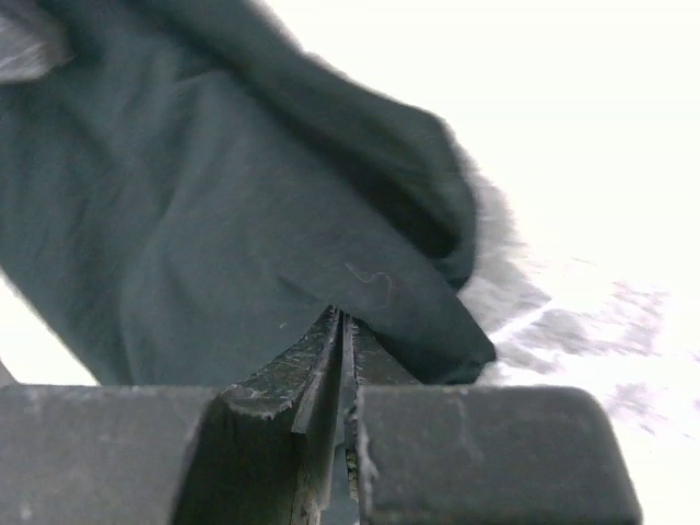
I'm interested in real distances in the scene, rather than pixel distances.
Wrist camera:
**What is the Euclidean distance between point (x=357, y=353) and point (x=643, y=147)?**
About 0.098 m apart.

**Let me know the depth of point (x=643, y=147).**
Maybe 0.119 m.

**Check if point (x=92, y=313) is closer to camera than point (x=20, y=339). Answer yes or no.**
yes

